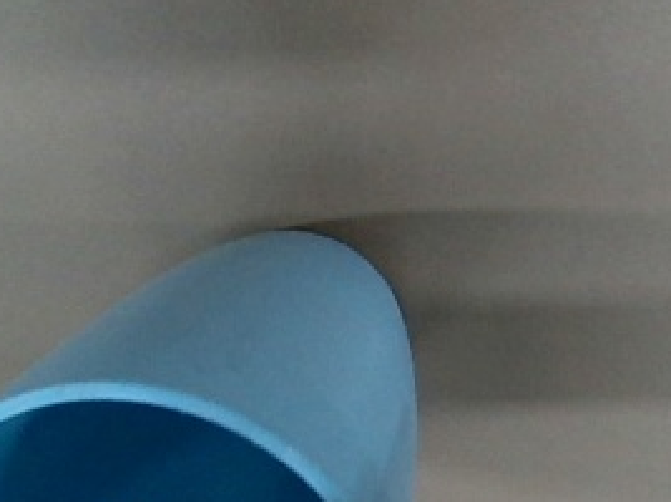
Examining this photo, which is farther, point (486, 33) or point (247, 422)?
point (486, 33)

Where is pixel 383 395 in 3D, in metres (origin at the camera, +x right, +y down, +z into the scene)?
(0.009, 0.026, 0.182)

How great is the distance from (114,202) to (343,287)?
0.224ft

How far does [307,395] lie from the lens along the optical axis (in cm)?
15.5

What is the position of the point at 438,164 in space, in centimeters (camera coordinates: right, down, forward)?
(2.4, -2.0, 22.6)

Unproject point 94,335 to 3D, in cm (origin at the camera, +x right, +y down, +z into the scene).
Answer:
(-3.9, 1.3, 16.9)

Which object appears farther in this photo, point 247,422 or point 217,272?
point 217,272

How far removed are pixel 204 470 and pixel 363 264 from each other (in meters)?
0.059

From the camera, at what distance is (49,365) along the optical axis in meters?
0.158

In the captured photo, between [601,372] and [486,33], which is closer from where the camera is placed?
[486,33]

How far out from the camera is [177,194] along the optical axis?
24.2cm

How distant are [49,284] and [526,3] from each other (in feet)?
0.451

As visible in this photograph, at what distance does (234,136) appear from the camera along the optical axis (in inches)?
9.21

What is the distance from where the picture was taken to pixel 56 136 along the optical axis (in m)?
0.243

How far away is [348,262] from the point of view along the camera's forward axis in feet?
0.744

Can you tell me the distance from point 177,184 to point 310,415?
10.5cm

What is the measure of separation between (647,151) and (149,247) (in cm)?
12.2

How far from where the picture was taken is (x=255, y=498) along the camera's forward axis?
232 millimetres

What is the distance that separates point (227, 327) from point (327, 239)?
73 mm

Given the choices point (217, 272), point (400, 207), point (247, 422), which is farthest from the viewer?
point (400, 207)

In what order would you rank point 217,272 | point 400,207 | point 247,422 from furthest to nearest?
point 400,207
point 217,272
point 247,422

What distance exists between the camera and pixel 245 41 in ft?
0.739

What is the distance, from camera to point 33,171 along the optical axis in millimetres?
248
